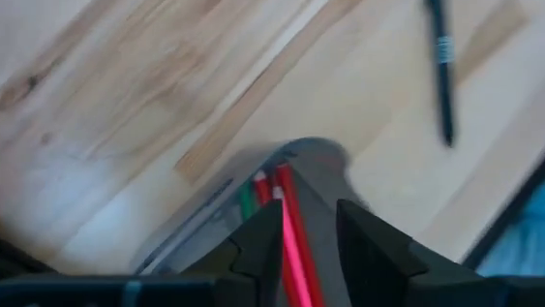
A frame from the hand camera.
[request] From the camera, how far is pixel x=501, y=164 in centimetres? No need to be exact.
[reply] about 26 cm
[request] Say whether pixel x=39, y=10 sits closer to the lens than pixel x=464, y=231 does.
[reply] yes
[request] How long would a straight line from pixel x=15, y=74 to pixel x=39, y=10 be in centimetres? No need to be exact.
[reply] about 3 cm
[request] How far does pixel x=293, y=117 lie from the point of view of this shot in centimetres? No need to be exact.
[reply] about 20 cm
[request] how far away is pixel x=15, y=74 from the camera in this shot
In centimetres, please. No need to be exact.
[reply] about 16 cm
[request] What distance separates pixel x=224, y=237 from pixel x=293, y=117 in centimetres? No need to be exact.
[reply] about 9 cm
